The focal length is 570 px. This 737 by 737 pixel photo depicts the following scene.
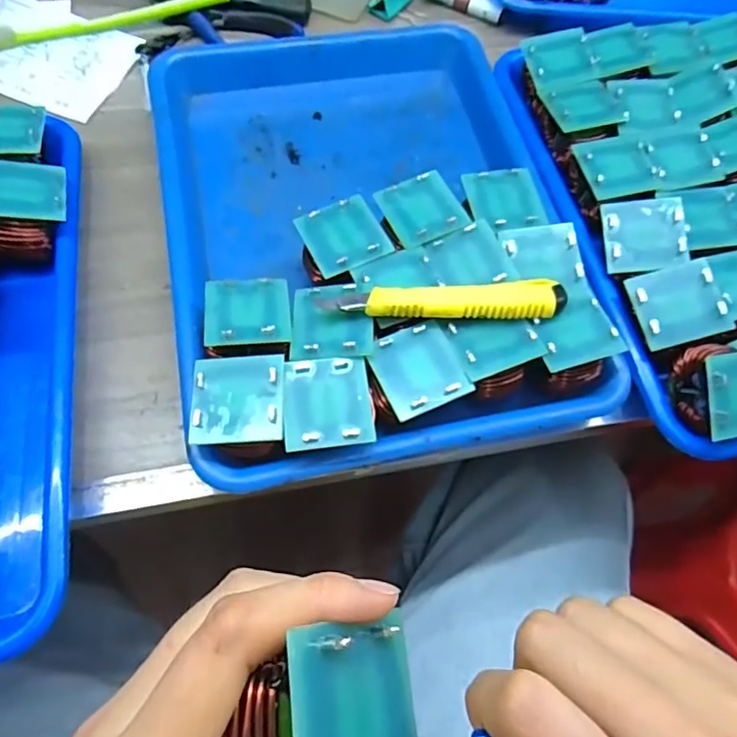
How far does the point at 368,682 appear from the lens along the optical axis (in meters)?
0.138

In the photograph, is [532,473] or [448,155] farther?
[532,473]

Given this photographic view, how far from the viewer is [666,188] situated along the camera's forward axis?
0.369 m

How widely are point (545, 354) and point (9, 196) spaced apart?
316 millimetres

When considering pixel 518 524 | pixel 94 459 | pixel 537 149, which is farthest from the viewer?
pixel 518 524

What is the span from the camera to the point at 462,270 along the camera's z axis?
33.0cm

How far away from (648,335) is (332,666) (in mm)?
272

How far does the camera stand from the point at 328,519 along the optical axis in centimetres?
106.2

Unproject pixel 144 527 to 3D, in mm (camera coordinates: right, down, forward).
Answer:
(-383, 272, 968)

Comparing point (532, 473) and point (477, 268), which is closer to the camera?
point (477, 268)

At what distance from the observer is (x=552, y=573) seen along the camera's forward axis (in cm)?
43.9

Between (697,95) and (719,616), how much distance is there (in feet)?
1.622

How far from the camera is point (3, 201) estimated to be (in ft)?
1.062

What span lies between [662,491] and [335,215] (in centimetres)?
84.2

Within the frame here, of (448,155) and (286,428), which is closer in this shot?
(286,428)

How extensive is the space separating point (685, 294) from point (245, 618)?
0.309m

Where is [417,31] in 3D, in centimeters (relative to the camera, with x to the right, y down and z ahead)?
(3.9, -26.8, 45.2)

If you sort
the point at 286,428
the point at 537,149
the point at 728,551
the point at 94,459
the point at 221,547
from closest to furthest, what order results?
the point at 286,428 < the point at 94,459 < the point at 537,149 < the point at 728,551 < the point at 221,547

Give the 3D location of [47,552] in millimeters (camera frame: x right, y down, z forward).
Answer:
(-151, 86, 266)

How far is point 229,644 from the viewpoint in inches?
4.80

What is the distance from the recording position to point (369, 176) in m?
0.414

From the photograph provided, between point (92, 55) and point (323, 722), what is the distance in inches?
20.05

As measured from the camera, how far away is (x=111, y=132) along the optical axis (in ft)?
1.385
